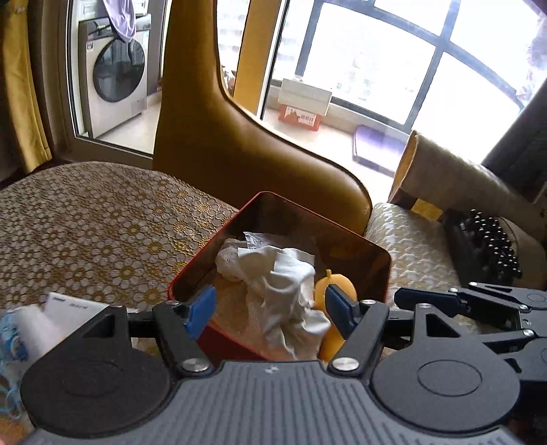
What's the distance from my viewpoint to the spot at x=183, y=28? approx. 449 millimeters
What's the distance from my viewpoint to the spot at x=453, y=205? approx. 539 millimeters
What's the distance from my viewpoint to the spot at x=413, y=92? approx. 1787 millimeters
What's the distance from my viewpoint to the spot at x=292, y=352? approx. 187 millimeters
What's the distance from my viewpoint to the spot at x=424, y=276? approx. 427 millimeters
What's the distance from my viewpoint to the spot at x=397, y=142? approx. 2081 millimeters
